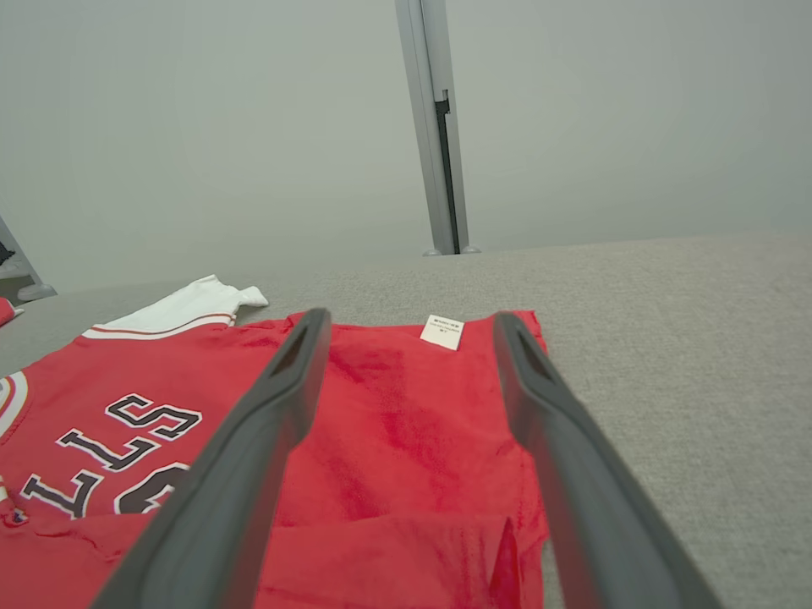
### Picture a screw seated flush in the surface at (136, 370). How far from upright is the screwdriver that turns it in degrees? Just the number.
1

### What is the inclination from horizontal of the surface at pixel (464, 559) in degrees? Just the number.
34

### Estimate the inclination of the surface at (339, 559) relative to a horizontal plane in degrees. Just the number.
9

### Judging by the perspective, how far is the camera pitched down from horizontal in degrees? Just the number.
30

